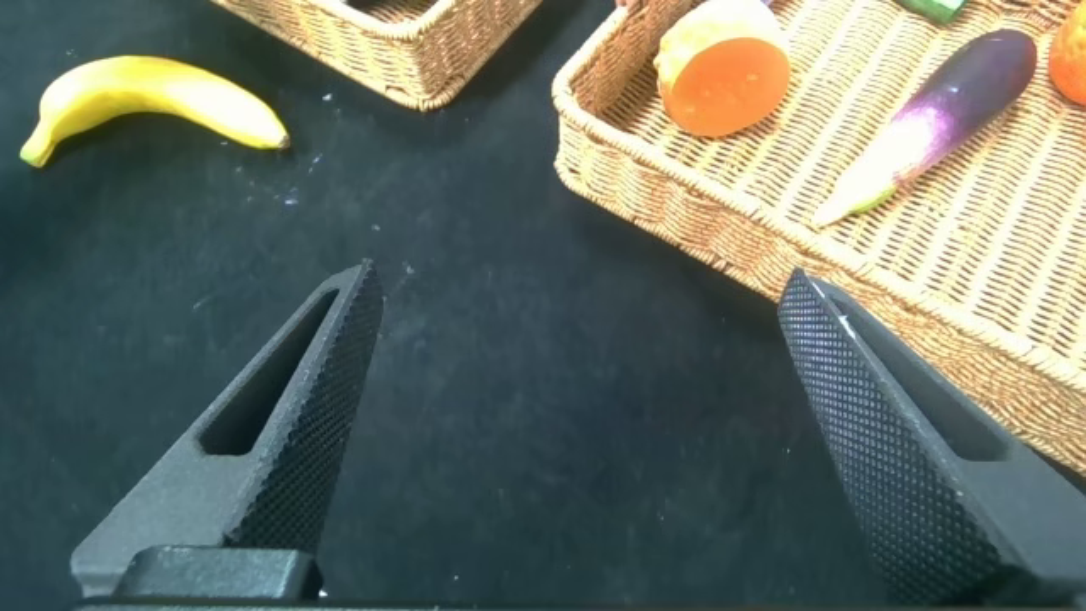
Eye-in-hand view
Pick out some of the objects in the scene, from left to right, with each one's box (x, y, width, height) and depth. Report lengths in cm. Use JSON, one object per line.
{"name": "yellow banana", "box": [20, 56, 270, 112], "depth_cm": 37.9}
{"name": "wicker basket", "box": [212, 0, 329, 110], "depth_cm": 35.2}
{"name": "wicker basket", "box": [553, 0, 533, 472], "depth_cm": 31.7}
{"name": "orange cut vegetable", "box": [655, 0, 136, 137], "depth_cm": 31.4}
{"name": "purple eggplant", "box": [811, 29, 226, 198], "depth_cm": 31.9}

